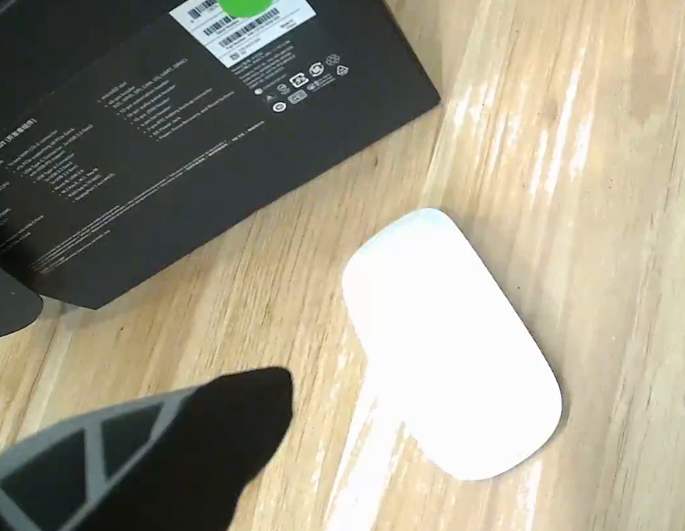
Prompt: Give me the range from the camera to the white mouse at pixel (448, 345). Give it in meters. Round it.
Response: 0.25 m

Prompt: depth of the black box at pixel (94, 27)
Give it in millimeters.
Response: 199 mm

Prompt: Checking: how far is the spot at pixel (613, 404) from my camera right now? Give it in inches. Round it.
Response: 9 in

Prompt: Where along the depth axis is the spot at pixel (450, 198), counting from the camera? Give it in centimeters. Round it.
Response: 28 cm

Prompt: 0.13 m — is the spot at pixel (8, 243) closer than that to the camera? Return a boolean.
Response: false

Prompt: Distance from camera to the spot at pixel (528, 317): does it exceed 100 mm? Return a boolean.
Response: true

